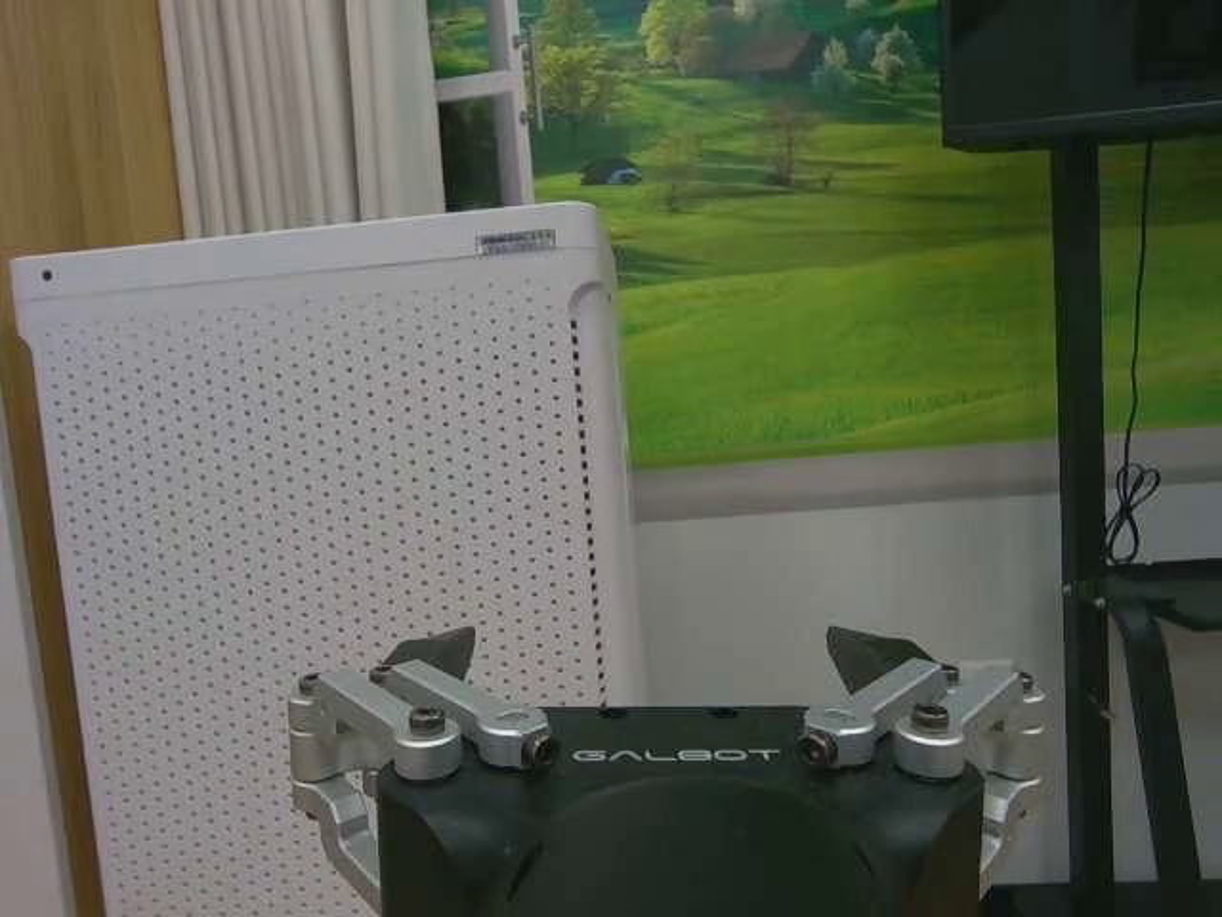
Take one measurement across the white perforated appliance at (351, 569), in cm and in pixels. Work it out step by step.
Real size ≈ 54.2 cm
Edge pixels: (68, 599), (628, 541)
Size in pixels = √((628 − 68)² + (599 − 541)²) = 563 px
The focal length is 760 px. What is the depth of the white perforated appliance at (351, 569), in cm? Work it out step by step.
Distance = focal length × real size ÷ size in pixels = 760 × 54.2 ÷ 563 = 73.2 cm
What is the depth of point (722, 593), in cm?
119.9
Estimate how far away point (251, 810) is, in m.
0.73
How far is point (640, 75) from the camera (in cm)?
113.1
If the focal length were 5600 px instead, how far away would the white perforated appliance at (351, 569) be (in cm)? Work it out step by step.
Distance = focal length × real size ÷ size in pixels = 5600 × 54.2 ÷ 563 = 539.1 cm
